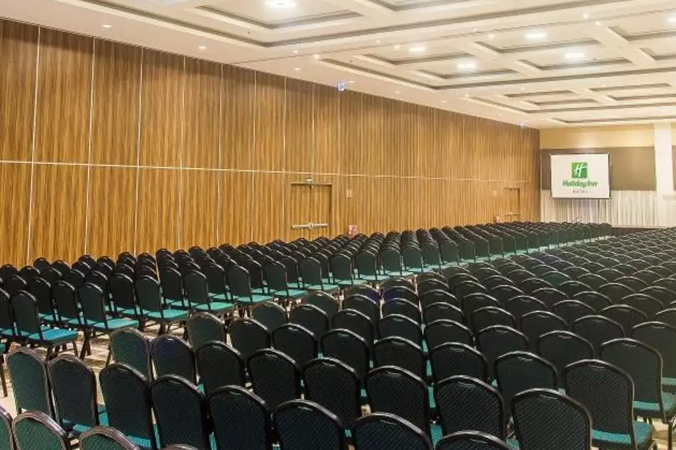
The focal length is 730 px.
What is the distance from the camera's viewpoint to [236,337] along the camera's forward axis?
6045 millimetres

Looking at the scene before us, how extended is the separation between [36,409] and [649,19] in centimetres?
1137

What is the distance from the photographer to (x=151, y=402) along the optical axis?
4.23 meters

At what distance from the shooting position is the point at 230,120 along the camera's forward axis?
657 inches

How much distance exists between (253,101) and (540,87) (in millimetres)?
8002

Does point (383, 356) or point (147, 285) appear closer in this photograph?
point (383, 356)

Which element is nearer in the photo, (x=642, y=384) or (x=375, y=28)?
(x=642, y=384)

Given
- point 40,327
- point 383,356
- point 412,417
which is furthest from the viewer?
point 40,327

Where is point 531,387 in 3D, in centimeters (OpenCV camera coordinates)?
(113, 91, 447)

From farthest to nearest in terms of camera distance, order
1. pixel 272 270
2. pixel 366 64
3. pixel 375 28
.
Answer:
pixel 366 64, pixel 375 28, pixel 272 270

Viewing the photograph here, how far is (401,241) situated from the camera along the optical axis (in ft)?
48.9

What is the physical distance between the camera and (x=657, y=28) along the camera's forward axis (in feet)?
42.7

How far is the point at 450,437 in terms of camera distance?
3.15 metres

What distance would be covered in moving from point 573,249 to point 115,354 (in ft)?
37.7

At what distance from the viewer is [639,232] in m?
24.6

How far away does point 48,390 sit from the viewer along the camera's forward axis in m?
4.85

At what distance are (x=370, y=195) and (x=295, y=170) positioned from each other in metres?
3.38

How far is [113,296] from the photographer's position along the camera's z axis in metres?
9.04

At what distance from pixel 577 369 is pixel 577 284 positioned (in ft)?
14.7

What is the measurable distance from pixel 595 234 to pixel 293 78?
39.4 ft

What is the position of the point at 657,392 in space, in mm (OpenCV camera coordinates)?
(2049, 1038, 4920)

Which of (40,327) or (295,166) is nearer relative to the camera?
(40,327)

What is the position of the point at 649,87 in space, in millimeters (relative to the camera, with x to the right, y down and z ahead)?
(8558, -3828, 19690)
